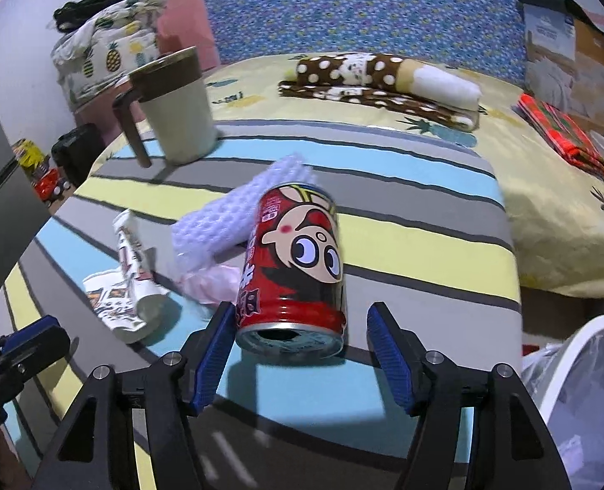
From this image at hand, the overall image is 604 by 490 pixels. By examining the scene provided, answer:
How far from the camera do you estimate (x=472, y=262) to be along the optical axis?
0.148 m

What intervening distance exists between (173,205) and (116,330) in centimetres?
14.2

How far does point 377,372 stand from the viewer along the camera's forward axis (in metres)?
0.115

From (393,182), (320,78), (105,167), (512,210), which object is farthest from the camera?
(320,78)

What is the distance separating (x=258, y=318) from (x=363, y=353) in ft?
0.202

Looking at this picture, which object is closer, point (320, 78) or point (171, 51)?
point (320, 78)

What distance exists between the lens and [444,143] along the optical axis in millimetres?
253

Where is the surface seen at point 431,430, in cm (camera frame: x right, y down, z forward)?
(3.2, 4.6, 4.6)

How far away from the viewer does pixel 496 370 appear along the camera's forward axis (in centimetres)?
6.1

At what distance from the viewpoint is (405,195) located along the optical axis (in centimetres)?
19.7

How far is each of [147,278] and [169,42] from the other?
1718 mm

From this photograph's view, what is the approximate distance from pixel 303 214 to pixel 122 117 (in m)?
0.222

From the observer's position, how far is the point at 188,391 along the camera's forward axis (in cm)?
6.2

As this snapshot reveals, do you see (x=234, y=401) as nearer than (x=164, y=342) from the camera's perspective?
Yes

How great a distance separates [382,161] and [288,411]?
0.220m

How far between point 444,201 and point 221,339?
0.629 feet

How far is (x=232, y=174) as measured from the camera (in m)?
0.246

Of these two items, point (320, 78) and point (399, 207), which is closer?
point (399, 207)

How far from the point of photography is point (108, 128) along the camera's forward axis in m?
0.809

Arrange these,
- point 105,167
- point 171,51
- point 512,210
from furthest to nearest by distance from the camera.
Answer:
point 171,51 → point 105,167 → point 512,210

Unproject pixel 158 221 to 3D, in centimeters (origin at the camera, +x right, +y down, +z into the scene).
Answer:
(-13.4, -2.2, 21.4)

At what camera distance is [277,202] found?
13.1 centimetres

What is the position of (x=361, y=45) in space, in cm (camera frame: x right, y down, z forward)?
(28.0, -92.8, 91.2)
